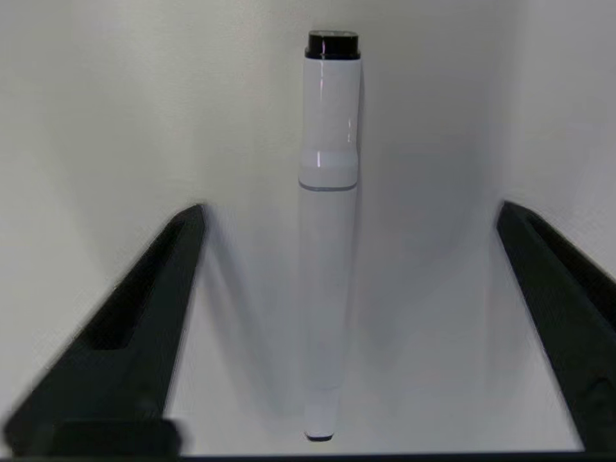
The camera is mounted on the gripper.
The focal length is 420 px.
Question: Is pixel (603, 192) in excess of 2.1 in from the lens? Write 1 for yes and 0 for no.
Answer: 1

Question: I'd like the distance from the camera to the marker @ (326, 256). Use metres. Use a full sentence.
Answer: The camera is separated from the marker @ (326, 256) by 0.132 m.

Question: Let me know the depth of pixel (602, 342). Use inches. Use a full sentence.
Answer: From the lens, pixel (602, 342) is about 2.9 in away.

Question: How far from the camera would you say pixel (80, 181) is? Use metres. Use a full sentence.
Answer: Pixel (80, 181) lies at roughly 0.129 m from the camera.

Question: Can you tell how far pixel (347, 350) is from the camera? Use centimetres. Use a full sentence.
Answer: The camera sees pixel (347, 350) at a depth of 16.4 cm.

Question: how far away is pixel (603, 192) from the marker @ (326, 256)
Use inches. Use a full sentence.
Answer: The 3D distance between the marker @ (326, 256) and pixel (603, 192) comes to 3.5 in.

